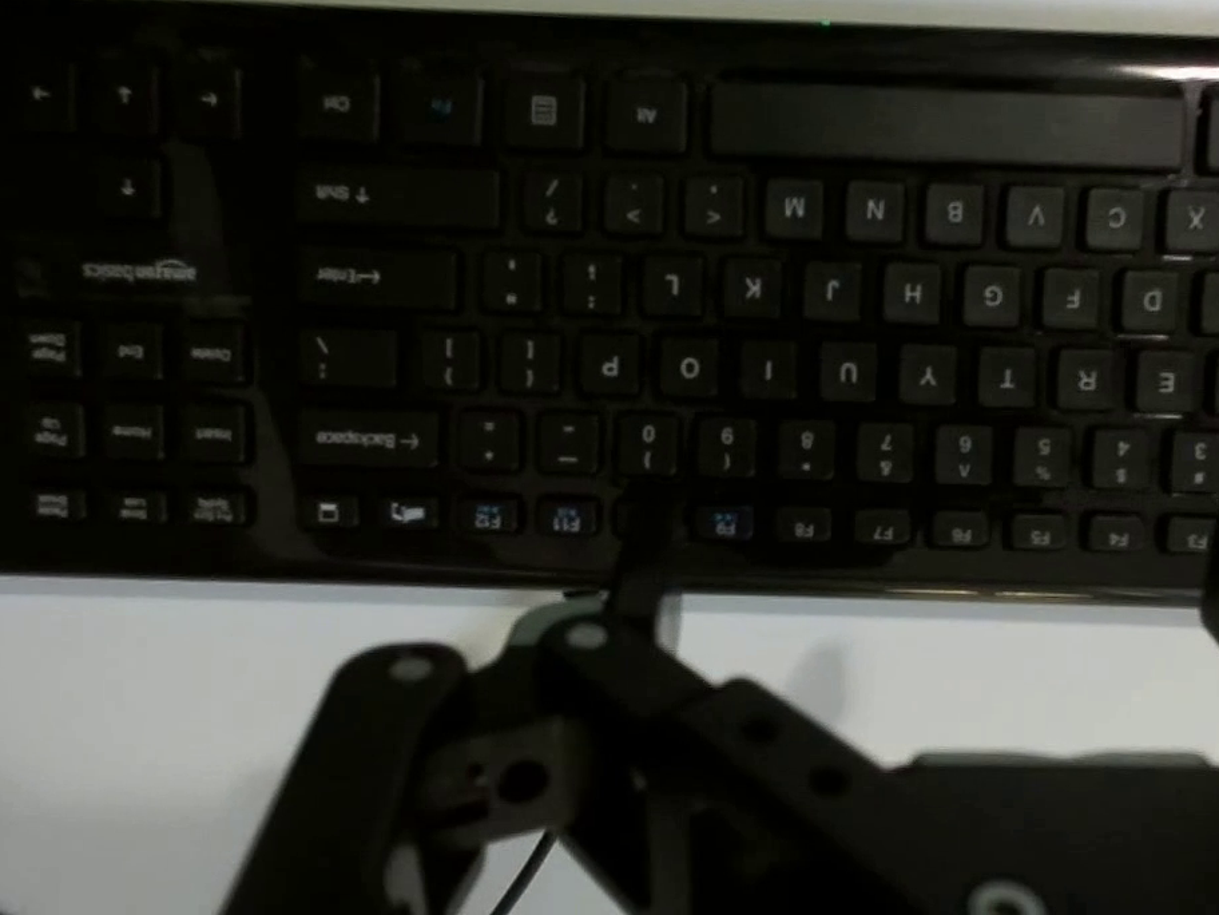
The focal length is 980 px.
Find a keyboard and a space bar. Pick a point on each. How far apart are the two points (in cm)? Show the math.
Keyboard: at (398, 294), depth ≈ 23.2 cm
Space bar: at (885, 123), depth ≈ 22.9 cm
Gap across the image ≈ 12.1 cm
Depth gap = 23.2 − 22.9 = 0.3 cm
Total distance = √(gap across the image² + depth gap²) = √(12.1² + 0.3²) = 12.1 cm
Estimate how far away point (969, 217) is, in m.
0.231
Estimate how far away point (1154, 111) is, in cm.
22.8
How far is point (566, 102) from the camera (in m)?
0.228
